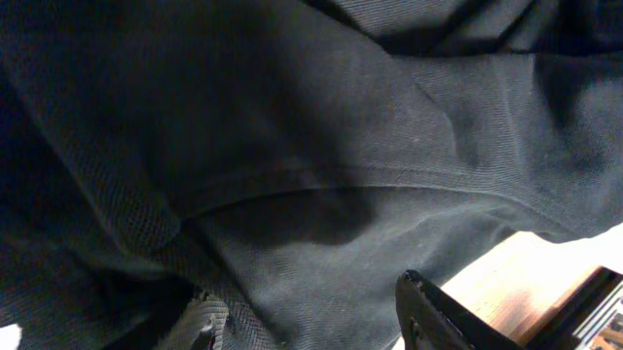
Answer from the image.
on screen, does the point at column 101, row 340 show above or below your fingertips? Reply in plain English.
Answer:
In the photo, the point at column 101, row 340 is below the fingertips.
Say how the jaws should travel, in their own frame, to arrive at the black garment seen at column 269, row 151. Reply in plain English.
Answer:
1.2cm to the left, 3.8cm up and 1.6cm forward to get there.
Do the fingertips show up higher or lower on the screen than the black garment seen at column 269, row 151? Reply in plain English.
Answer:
In the image, the fingertips appear lower than the black garment seen at column 269, row 151.
